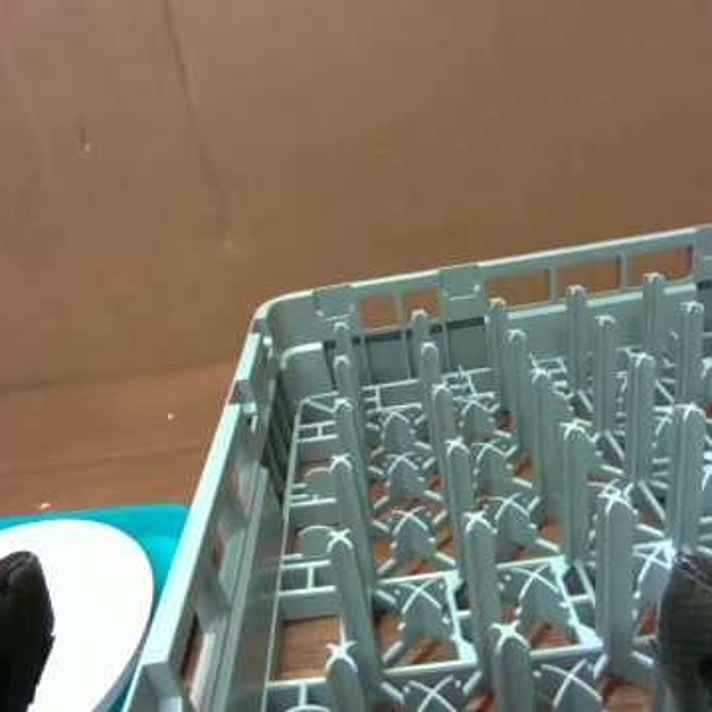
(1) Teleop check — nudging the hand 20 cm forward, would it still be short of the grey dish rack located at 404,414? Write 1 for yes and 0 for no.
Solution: 1
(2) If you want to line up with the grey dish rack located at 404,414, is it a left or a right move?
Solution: My answer: right.
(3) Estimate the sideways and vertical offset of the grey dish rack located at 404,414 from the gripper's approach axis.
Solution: The gripper should go 3.5 cm right and 16.1 cm down.
